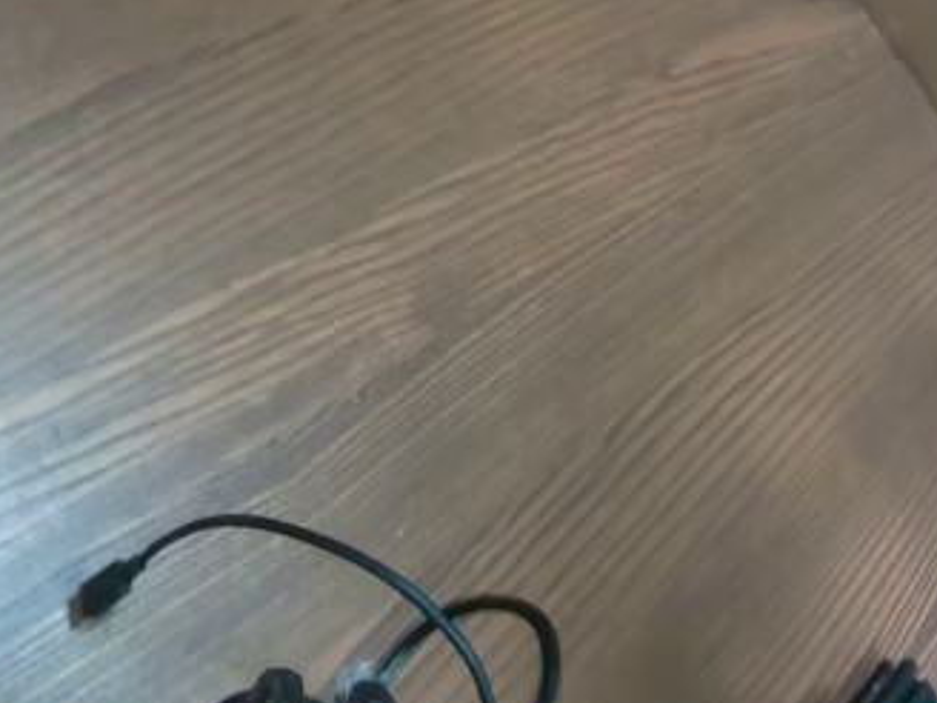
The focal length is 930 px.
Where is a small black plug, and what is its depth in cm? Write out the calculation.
Pixel: (109, 587)
Endpoints: (69, 616), (140, 563)
Span in the image = √((140 - 69)² + (616 - 563)²) = 89 px
True span ≈ 3.4 cm
Distance from the camera = focal length · true span / span in the image = 930 · 3.4 / 89 = 35.5 cm
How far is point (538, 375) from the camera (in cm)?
49.8
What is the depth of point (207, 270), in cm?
44.0
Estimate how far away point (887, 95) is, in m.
0.718
